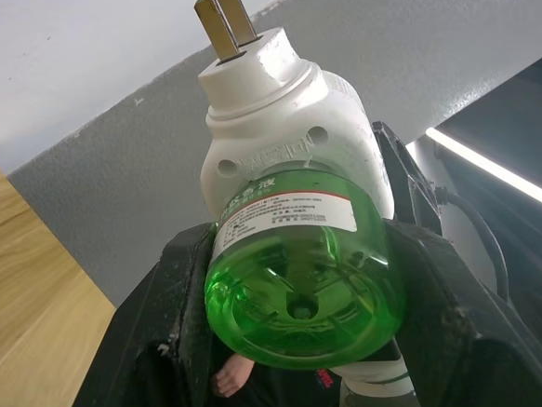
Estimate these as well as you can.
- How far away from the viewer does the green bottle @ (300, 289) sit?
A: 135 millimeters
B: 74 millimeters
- B: 74 millimeters
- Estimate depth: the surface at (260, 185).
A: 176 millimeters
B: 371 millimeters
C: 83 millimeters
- C: 83 millimeters
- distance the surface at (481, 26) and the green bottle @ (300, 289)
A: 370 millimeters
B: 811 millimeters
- B: 811 millimeters
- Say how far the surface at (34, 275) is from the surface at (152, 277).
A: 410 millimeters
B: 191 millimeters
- A: 410 millimeters
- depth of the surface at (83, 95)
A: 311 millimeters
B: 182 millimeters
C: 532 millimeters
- C: 532 millimeters
